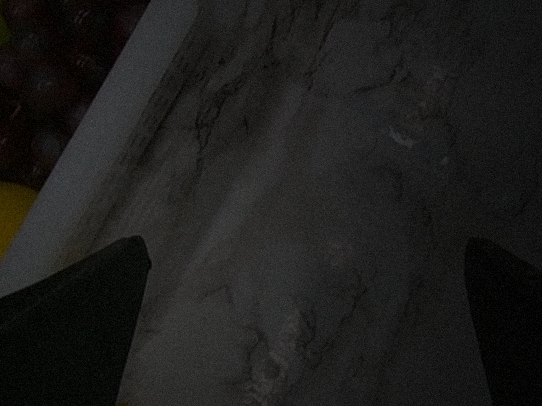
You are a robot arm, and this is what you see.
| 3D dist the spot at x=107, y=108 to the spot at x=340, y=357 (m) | 0.158 |
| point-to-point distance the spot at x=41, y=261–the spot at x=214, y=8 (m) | 0.171 |
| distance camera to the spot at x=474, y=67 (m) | 0.272 |
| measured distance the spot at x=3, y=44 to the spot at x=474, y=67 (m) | 0.217 |
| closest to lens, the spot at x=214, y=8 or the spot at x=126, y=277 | spot at x=126, y=277 |
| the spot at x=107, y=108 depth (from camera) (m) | 0.198 |
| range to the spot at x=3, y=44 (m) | 0.257 |
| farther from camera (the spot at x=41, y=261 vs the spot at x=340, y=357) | spot at x=340, y=357 |
